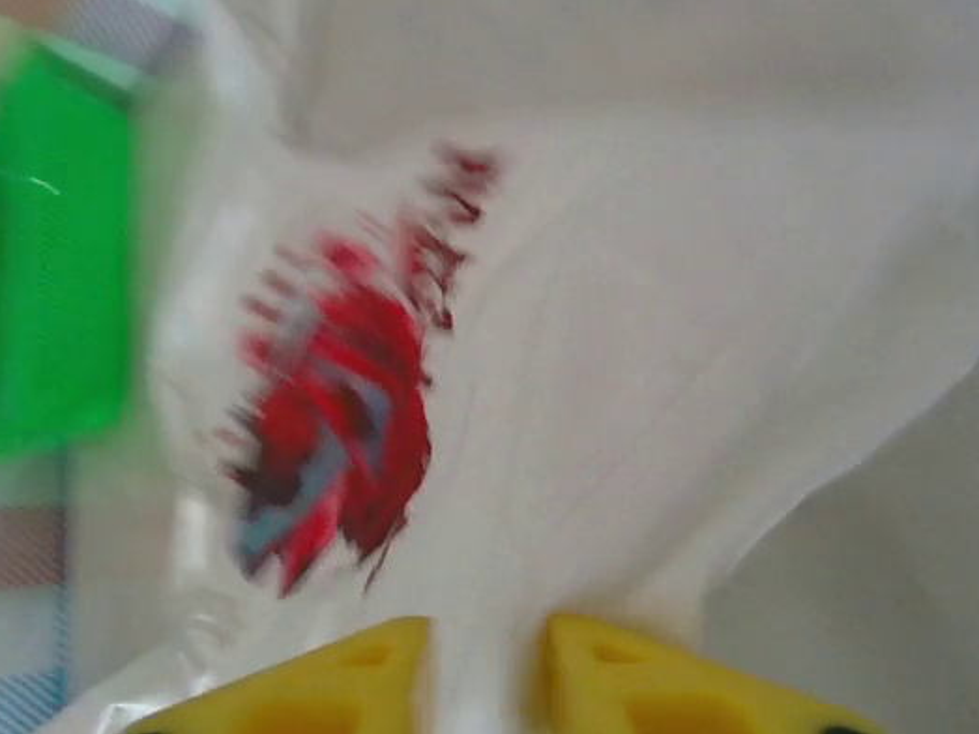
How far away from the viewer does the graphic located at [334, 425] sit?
approximately 405 mm
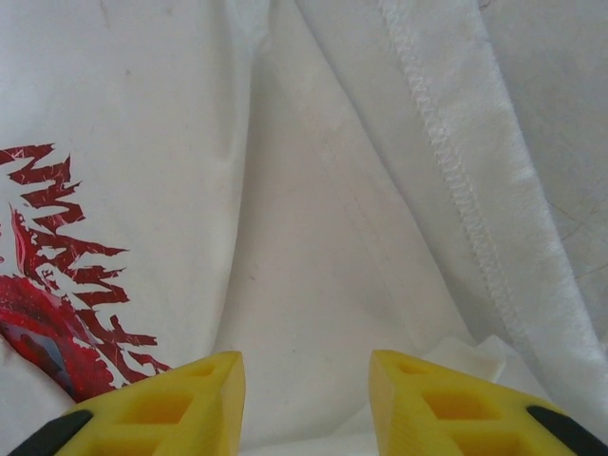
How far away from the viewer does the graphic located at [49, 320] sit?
approximately 246 mm
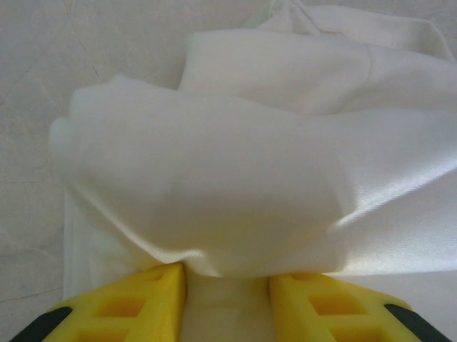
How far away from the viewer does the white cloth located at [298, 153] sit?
approximately 85 mm
